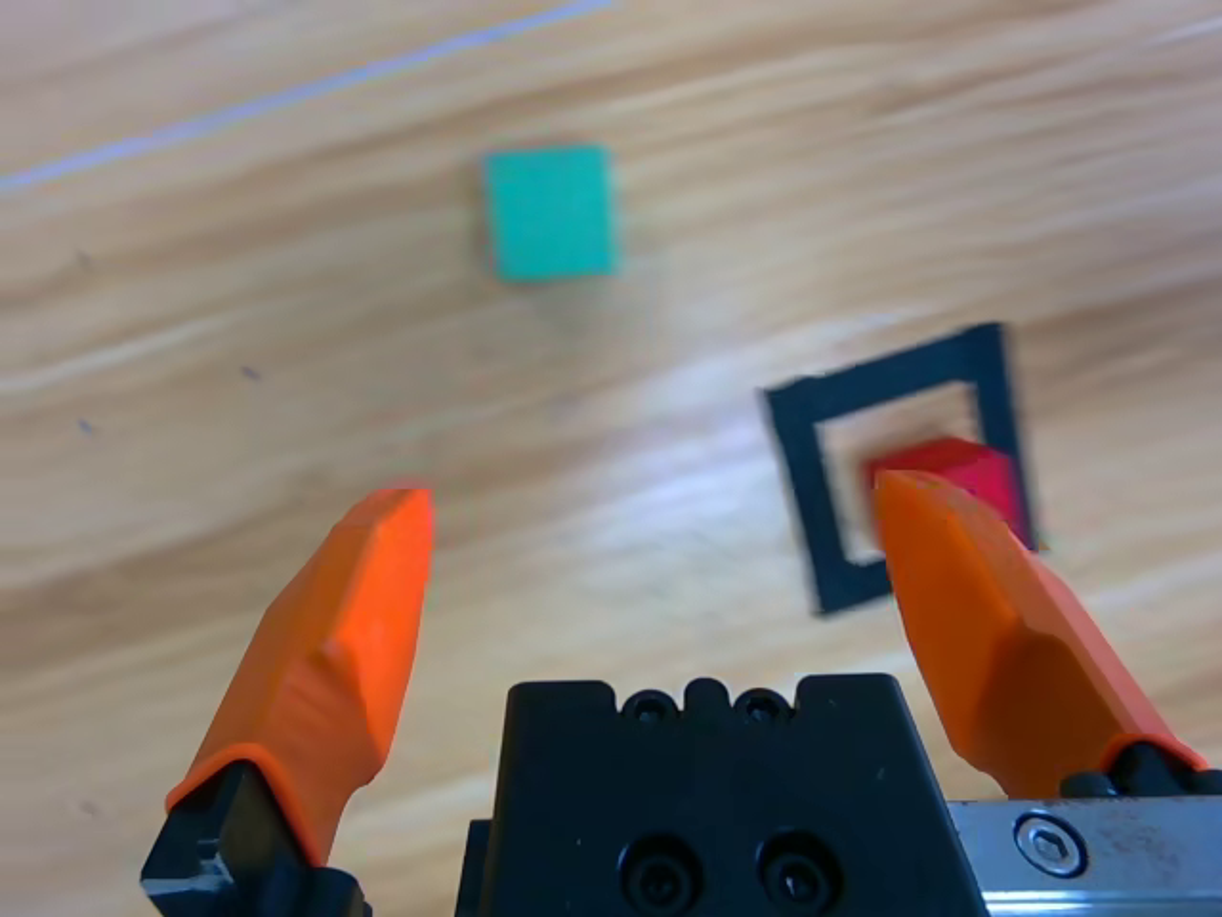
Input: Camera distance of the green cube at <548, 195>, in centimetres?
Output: 24.4 centimetres, roughly.
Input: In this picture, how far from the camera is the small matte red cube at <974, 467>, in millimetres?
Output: Around 272 millimetres.
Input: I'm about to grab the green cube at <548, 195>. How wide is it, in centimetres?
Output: 4.0 centimetres, roughly.
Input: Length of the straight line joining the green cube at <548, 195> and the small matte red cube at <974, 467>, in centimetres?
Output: Somewhere around 17.8 centimetres.
